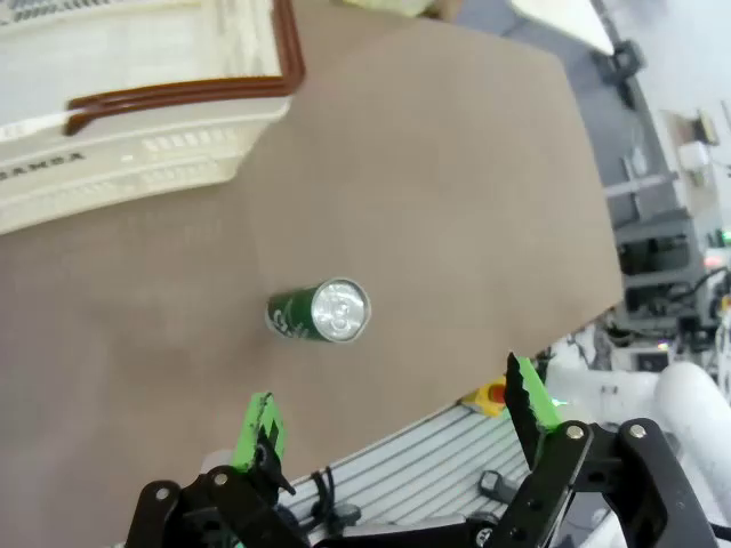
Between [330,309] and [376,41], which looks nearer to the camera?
[330,309]

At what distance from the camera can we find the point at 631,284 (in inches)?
91.60

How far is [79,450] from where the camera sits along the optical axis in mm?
312

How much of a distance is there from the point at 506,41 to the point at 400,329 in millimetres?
641

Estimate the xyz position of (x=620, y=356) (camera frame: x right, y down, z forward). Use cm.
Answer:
(170.8, 44.2, 248.2)

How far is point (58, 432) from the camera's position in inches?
11.92

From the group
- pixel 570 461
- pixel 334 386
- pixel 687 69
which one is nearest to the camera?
pixel 570 461

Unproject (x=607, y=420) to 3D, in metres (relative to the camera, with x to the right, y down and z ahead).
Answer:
(0.459, 0.252, 0.697)

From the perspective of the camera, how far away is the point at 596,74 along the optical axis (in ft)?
9.614

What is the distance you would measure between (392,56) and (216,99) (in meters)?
0.418

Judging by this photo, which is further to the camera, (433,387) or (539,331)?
(539,331)

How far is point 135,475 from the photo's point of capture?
13.33 inches

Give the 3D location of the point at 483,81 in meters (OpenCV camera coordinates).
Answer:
(0.194, -0.375, 0.648)

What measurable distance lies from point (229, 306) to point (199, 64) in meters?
0.283

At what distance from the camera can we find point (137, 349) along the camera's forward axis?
355 millimetres

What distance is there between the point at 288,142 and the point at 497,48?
0.511m

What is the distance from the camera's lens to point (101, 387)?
332 millimetres

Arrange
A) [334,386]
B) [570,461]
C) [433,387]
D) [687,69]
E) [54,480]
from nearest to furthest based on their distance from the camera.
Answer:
[570,461]
[54,480]
[334,386]
[433,387]
[687,69]

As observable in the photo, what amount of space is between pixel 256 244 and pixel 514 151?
484 millimetres

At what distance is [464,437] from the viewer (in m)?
0.729

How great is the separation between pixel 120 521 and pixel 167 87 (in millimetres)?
401

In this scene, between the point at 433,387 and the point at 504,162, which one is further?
the point at 504,162

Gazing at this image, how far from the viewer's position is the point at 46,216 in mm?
297
